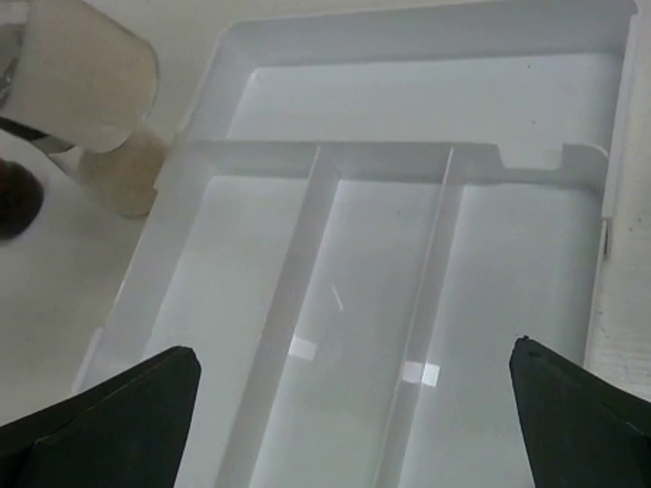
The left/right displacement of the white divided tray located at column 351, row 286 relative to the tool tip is 6 millimeters left.
